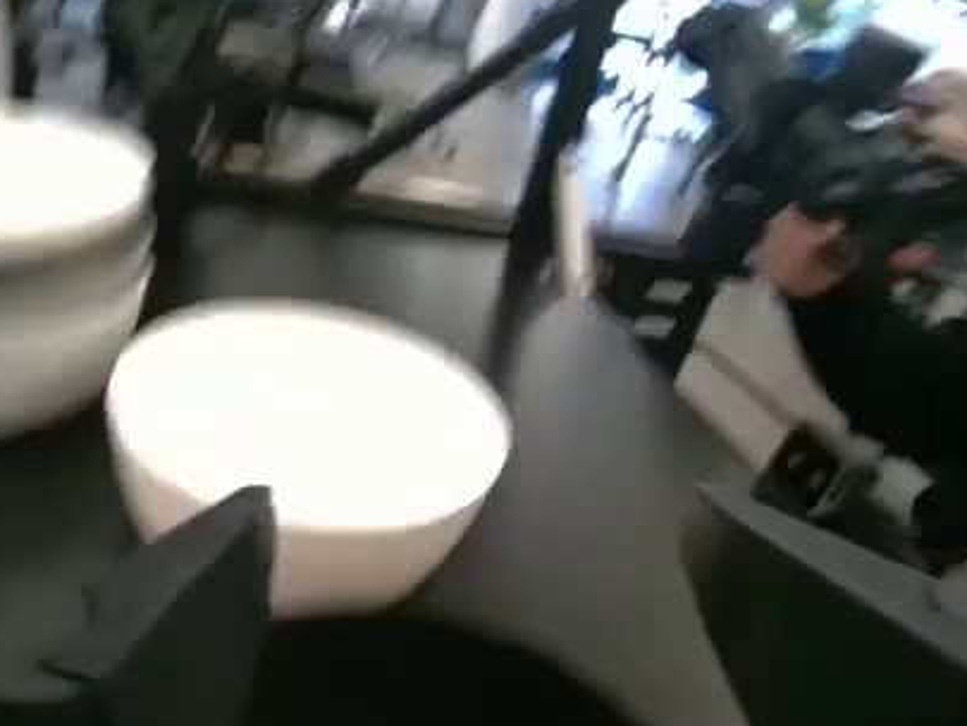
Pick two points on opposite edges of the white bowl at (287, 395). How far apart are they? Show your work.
True size ≈ 15.5 cm
Opposite edges: (130, 349), (460, 538)
Size in the image = √((460 - 130)² + (538 - 349)²) = 380 px
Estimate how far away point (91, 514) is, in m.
0.32
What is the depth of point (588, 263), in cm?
75.0
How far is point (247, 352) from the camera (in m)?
0.38
